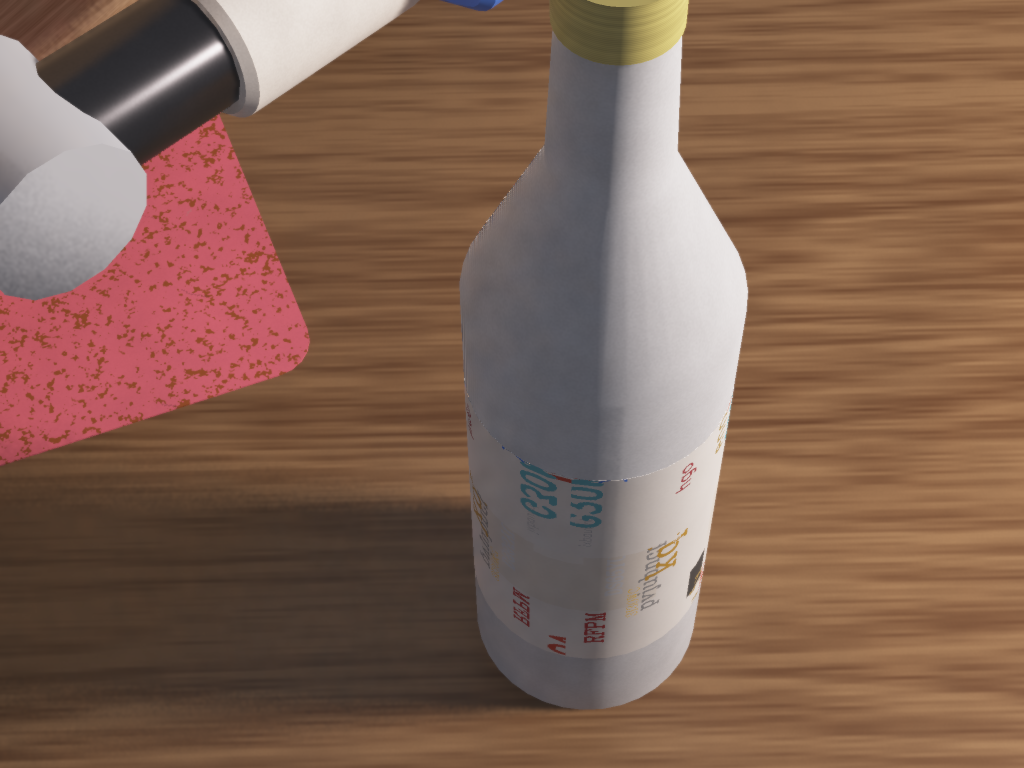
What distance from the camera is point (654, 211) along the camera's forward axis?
0.426 meters

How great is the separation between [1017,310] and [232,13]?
13.14 inches

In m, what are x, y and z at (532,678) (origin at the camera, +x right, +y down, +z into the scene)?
(0.007, 0.098, 0.597)

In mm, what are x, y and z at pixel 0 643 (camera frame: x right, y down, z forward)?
(-177, 90, 622)

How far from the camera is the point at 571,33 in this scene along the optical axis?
38.2 cm

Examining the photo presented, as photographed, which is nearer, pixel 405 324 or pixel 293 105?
pixel 405 324

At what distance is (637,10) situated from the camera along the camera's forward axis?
1.217 ft

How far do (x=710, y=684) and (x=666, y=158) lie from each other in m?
0.250

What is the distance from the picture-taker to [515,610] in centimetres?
56.4

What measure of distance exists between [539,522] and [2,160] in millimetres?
180

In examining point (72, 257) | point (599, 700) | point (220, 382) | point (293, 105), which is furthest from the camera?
point (293, 105)

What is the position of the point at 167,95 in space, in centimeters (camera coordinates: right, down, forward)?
(-10.2, -8.5, 53.1)

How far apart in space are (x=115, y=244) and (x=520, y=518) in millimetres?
146

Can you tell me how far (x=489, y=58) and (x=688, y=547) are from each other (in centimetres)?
31.1

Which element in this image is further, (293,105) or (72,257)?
(293,105)

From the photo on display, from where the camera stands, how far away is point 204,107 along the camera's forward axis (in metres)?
0.544

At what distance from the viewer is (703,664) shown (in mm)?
615

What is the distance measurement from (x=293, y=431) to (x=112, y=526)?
0.074 meters

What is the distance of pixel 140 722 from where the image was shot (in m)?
0.605

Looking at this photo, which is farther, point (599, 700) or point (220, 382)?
point (220, 382)

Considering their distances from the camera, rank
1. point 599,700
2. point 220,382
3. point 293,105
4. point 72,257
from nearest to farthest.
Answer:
point 72,257
point 599,700
point 220,382
point 293,105

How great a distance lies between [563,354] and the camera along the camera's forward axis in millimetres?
446

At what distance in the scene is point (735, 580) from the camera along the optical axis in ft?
2.077
